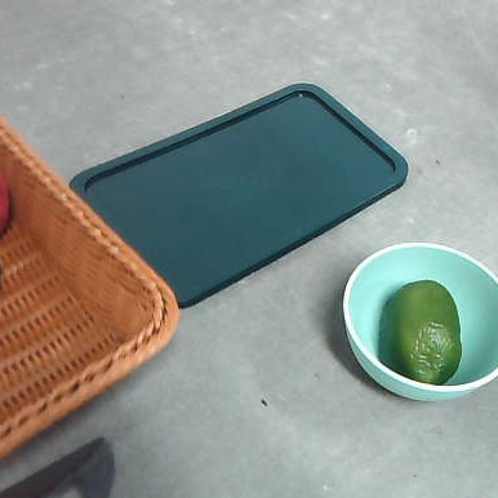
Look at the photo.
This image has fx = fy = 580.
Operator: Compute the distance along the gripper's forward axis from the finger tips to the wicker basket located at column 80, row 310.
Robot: 11.3 inches
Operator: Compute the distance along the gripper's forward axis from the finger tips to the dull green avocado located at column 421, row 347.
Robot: 10.2 inches
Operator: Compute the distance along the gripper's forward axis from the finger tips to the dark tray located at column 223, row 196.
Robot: 15.9 inches
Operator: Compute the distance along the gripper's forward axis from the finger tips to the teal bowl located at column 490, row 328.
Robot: 11.3 inches
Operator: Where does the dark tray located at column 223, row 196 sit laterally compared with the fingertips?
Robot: left 3.7 inches
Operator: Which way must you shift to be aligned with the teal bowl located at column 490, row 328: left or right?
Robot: right
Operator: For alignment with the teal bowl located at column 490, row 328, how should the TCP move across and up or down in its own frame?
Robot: right 4.5 inches; down 3.5 inches
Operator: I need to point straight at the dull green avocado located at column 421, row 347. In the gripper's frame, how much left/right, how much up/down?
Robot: right 2.3 inches; down 3.6 inches
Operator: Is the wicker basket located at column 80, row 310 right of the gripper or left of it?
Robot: left
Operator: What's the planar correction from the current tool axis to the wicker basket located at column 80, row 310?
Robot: left 7.1 inches; down 3.0 inches
